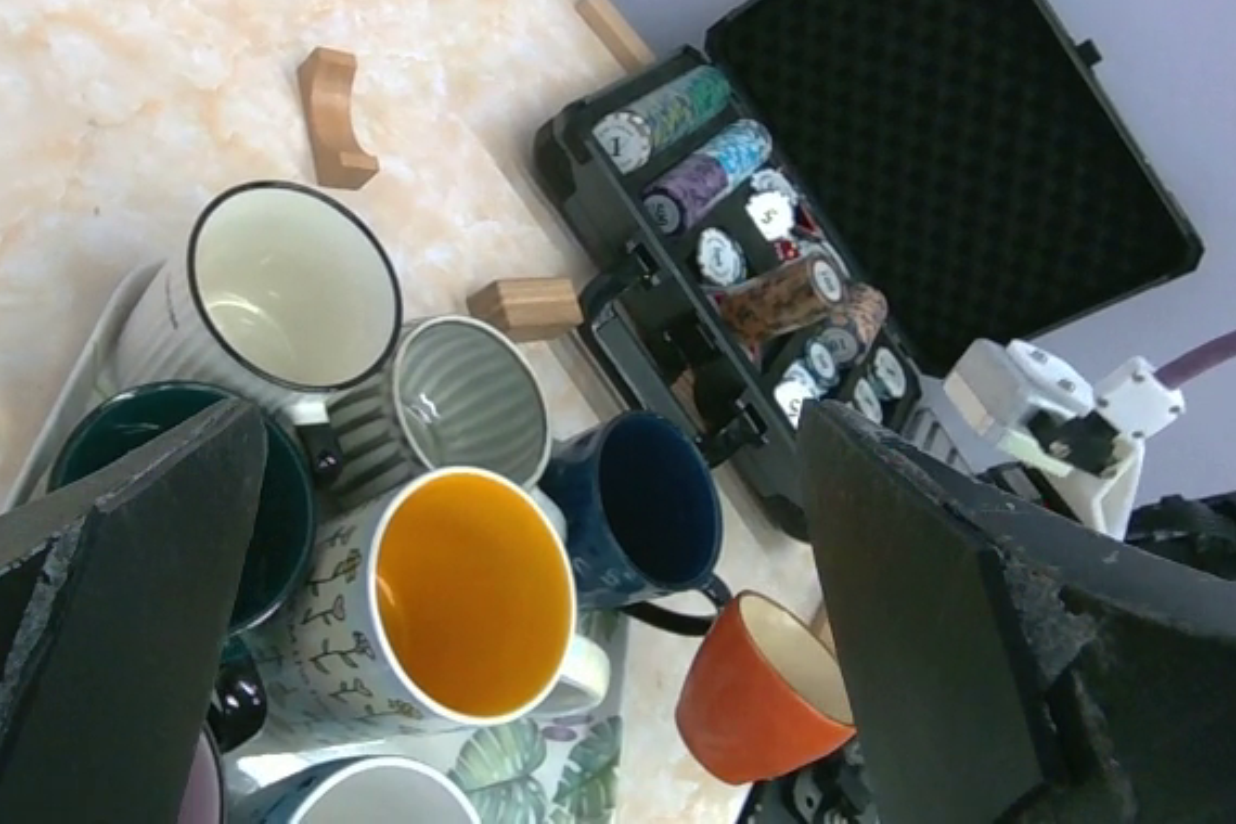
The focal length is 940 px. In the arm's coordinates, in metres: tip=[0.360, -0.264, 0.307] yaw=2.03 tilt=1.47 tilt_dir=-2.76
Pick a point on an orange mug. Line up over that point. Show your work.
Orange mug: pixel (764, 703)
Where the gripper would land: (71, 695)
Gap right in the picture ≈ 0.207 m
Gap up in the picture ≈ -0.003 m
Picture right, in the arm's axes = (cos(yaw), sin(yaw)) = (cos(2.03), sin(2.03)) = (-0.443, 0.896)
Picture up, in the arm's axes = (-sin(yaw), cos(yaw)) = (-0.896, -0.443)
Move = gap right · picture right + gap up · picture up = 0.207 · (-0.443, 0.896) + (-0.003) · (-0.896, -0.443) = (-0.089, 0.187) m
New position = tip + move = (0.360, -0.264) + (-0.089, 0.187) = (0.271, -0.077) m
Length of the move = √((-0.089)² + 0.187²) = 0.207 m
Lined up to begin with (within 0.02 m)? 0.207 ≥ 0.02, so no
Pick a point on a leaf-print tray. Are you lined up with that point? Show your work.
Leaf-print tray: pixel (534, 770)
Where the gripper would land: (71, 695)
Gap right in the picture ≈ 0.215 m
Gap up in the picture ≈ -0.012 m
Picture right, in the arm's axes = (cos(yaw), sin(yaw)) = (cos(2.03), sin(2.03)) = (-0.443, 0.896)
Picture up, in the arm's axes = (-sin(yaw), cos(yaw)) = (-0.896, -0.443)
Move = gap right · picture right + gap up · picture up = 0.215 · (-0.443, 0.896) + (-0.012) · (-0.896, -0.443) = (-0.084, 0.198) m
New position = tip + move = (0.360, -0.264) + (-0.084, 0.198) = (0.276, -0.066) m
Length of the move = √((-0.084)² + 0.198²) = 0.215 m
Lined up (within 0.02 m)? 0.215 ≥ 0.02, so no
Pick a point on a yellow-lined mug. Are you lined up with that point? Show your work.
Yellow-lined mug: pixel (419, 640)
Where the gripper would land: (71, 695)
Gap right in the picture ≈ 0.113 m
Gap up in the picture ≈ 0.024 m
Picture right, in the arm's axes = (cos(yaw), sin(yaw)) = (cos(2.03), sin(2.03)) = (-0.443, 0.896)
Picture up, in the arm's axes = (-sin(yaw), cos(yaw)) = (-0.896, -0.443)
Move = gap right · picture right + gap up · picture up = 0.113 · (-0.443, 0.896) + 0.024 · (-0.896, -0.443) = (-0.072, 0.091) m
New position = tip + move = (0.360, -0.264) + (-0.072, 0.091) = (0.288, -0.173) m
Length of the move = √((-0.072)² + 0.091²) = 0.116 m
Lined up (within 0.02 m)? 0.116 ≥ 0.02, so no
